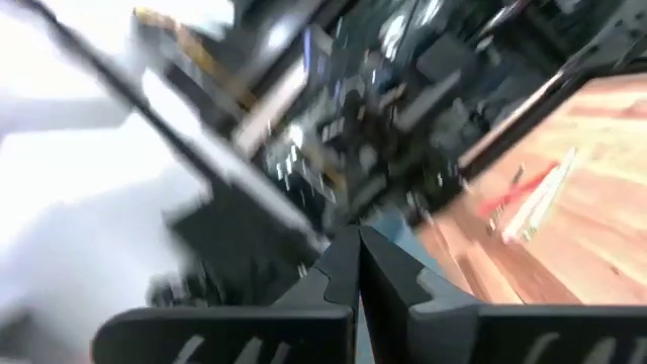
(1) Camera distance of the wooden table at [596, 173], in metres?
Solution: 0.43 meters
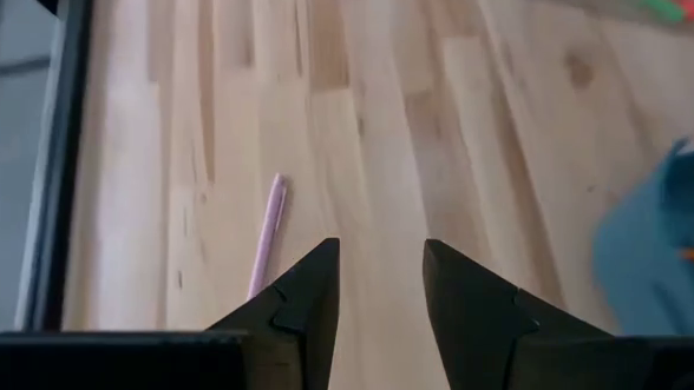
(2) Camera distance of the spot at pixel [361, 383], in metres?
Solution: 0.27 meters
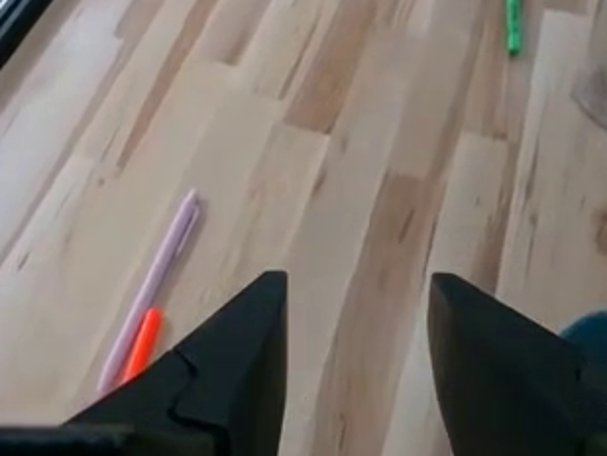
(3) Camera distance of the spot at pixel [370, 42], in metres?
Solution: 0.51 meters
